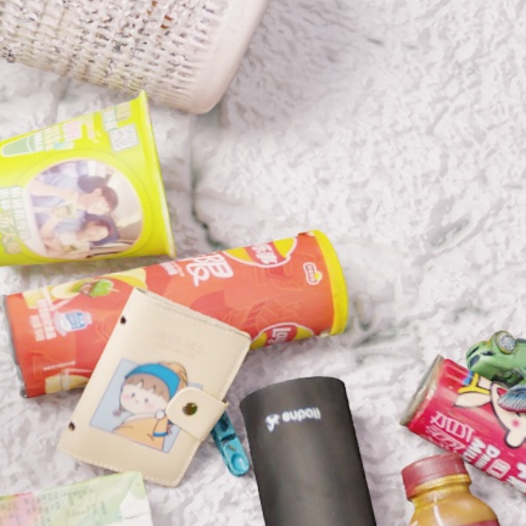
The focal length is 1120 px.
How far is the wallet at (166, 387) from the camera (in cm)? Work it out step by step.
Edge pixels: (197, 312), (119, 471)
Actual size ≈ 11.0 cm
Apparent size = √((197 − 119)² + (471 − 312)²) = 177 px
Depth = focal length × actual size ÷ apparent size = 1120 × 11.0 ÷ 177 = 69.6 cm
